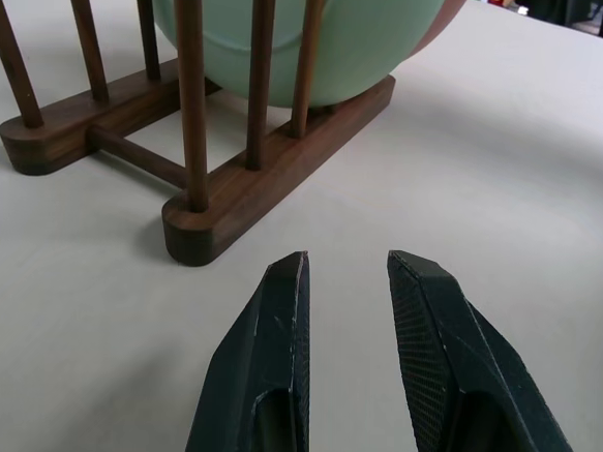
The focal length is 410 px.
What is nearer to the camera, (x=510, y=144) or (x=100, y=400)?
(x=100, y=400)

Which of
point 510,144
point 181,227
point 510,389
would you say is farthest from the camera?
point 510,144

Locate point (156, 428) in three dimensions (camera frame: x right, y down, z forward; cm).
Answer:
(-4.2, 5.9, 11.8)

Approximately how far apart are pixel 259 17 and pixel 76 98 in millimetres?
126

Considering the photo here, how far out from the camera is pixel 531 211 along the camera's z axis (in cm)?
22.5

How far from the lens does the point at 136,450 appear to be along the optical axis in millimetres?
113

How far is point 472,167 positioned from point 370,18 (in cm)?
11.8

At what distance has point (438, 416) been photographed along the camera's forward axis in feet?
0.211

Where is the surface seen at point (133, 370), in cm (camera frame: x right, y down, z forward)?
(-5.4, 4.6, 13.0)

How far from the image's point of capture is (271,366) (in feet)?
0.204

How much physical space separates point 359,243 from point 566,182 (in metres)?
0.159

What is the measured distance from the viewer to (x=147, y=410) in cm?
12.2

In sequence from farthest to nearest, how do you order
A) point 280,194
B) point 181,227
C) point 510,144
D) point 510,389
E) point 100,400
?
point 510,144 > point 280,194 > point 181,227 > point 100,400 > point 510,389

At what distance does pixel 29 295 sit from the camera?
0.146 metres

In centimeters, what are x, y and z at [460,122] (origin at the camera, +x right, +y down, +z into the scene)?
(11.7, -7.6, 29.6)

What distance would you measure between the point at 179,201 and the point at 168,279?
0.033m

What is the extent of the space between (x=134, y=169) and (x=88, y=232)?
0.159ft

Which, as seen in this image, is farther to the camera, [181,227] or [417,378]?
[181,227]

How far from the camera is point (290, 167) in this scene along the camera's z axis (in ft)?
0.666

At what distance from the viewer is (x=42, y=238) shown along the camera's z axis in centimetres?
16.7

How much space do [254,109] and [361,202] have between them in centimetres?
7.4

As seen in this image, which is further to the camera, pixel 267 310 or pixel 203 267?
pixel 203 267

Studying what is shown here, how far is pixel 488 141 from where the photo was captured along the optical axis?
11.03 inches
